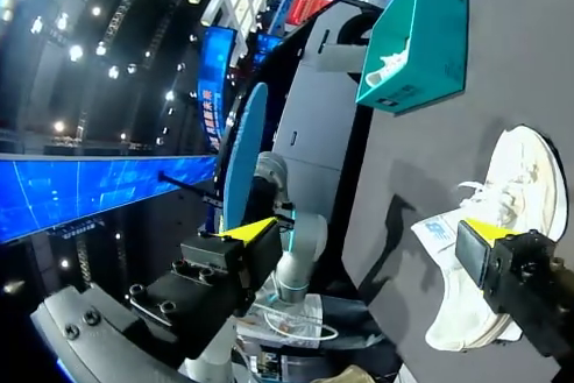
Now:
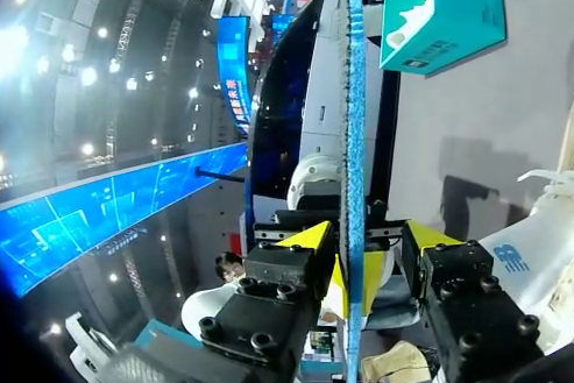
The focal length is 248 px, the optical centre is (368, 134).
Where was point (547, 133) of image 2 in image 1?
[485, 164]
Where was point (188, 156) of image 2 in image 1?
[154, 158]
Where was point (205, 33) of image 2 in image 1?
[192, 38]
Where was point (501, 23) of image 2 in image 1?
[461, 76]
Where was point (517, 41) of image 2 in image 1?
[472, 92]
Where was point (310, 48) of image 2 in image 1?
[291, 74]
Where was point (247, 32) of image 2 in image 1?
[232, 45]
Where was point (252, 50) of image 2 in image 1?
[233, 65]
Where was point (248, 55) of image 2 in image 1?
[228, 69]
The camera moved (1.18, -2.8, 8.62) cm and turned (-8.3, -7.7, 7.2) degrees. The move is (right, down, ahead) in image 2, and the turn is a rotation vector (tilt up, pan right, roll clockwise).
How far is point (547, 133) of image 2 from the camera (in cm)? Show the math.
In image 1: (485, 164)
Lens distortion: too large to triangulate
Depth ≈ 25.6 cm
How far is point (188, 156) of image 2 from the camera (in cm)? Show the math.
In image 1: (154, 158)
Lens distortion: too large to triangulate
Depth ≈ 520.2 cm
